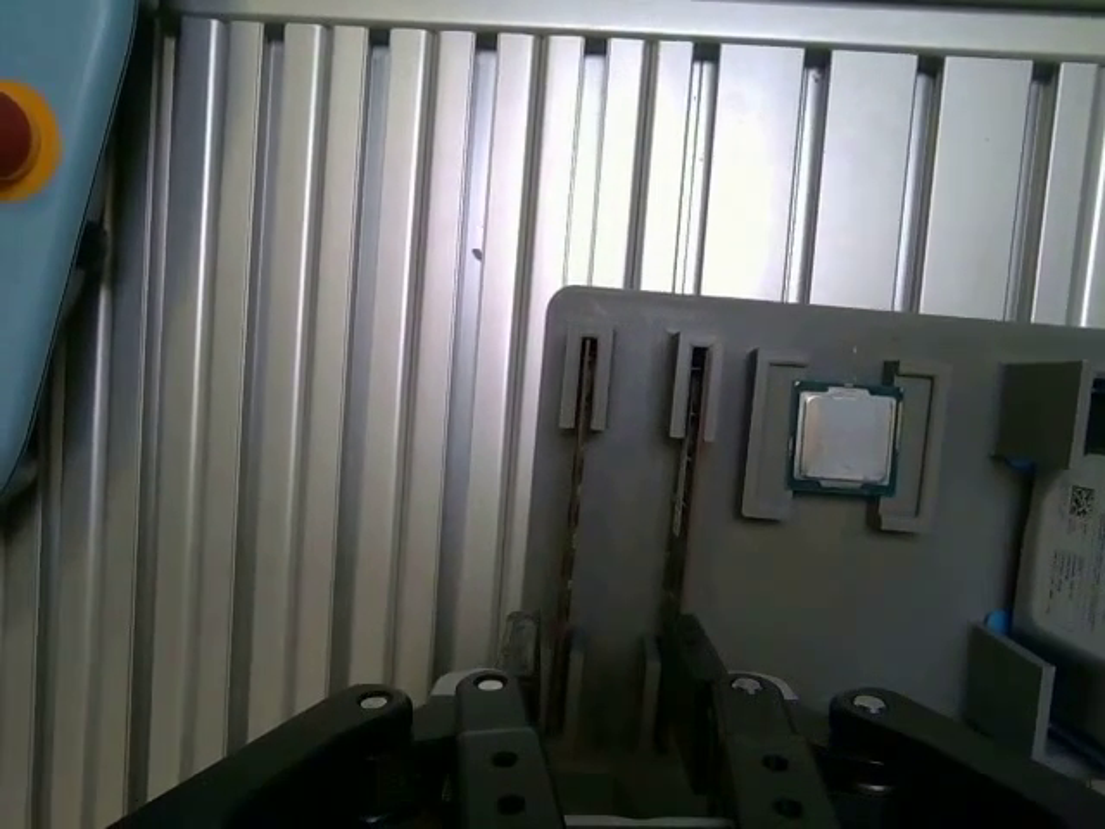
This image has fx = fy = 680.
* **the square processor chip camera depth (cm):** 22.7
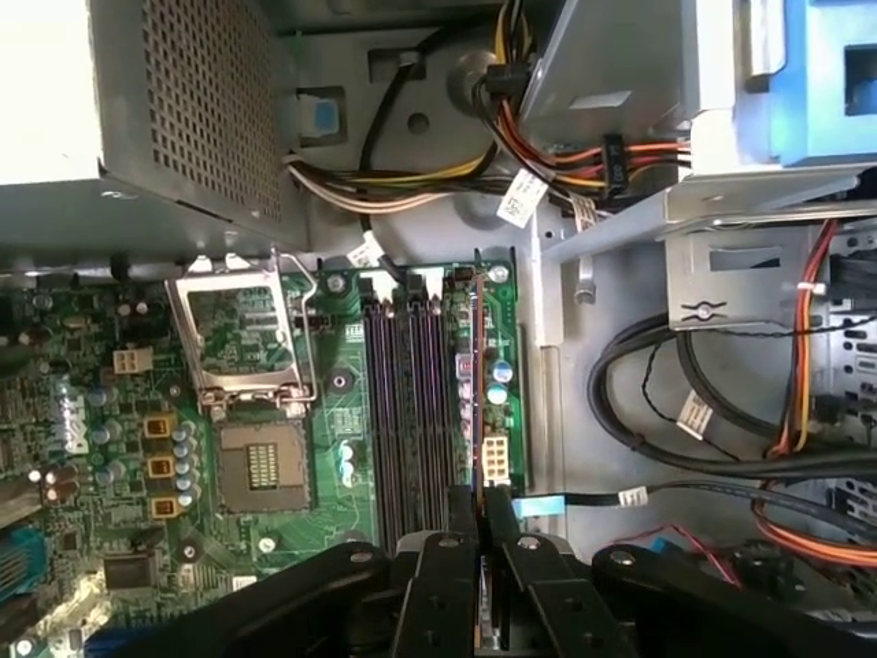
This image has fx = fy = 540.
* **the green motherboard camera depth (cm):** 24.2
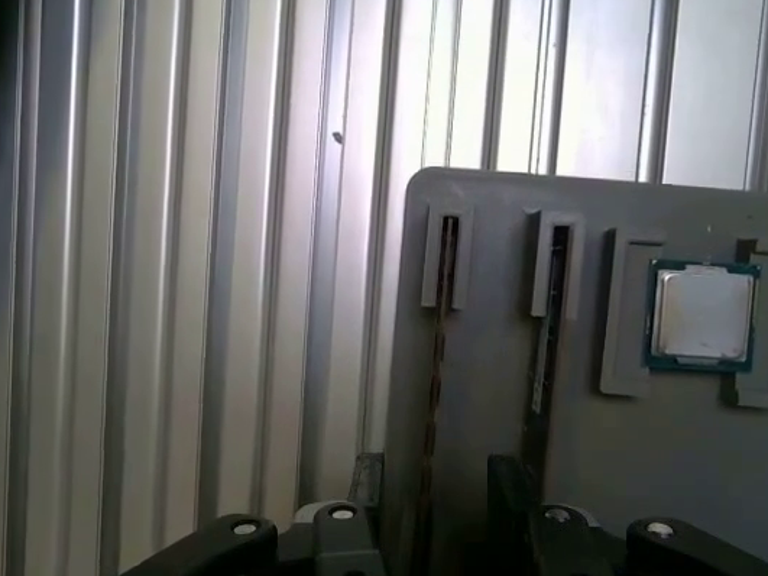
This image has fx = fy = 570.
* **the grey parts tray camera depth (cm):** 20.6
